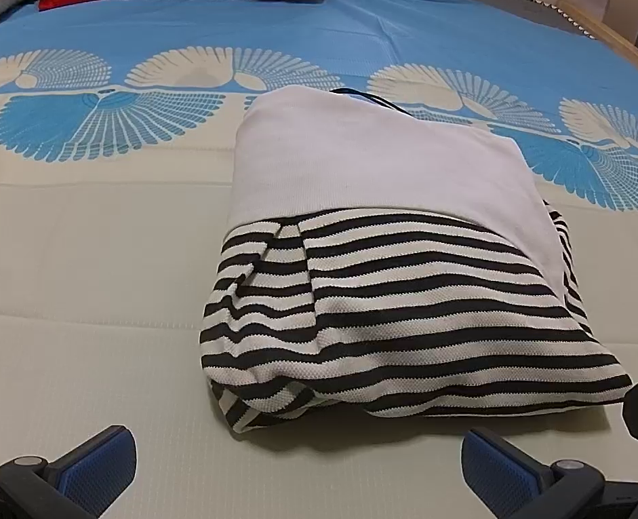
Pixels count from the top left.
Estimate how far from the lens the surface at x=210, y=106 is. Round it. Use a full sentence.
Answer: The estimated depth of the surface at x=210, y=106 from the camera is 55 cm.
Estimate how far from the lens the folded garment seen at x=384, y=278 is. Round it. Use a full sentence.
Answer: The estimated depth of the folded garment seen at x=384, y=278 from the camera is 27 cm.
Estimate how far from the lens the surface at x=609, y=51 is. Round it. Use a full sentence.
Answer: The estimated depth of the surface at x=609, y=51 from the camera is 111 cm.
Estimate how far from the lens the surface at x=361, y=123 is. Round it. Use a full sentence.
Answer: The estimated depth of the surface at x=361, y=123 from the camera is 37 cm.
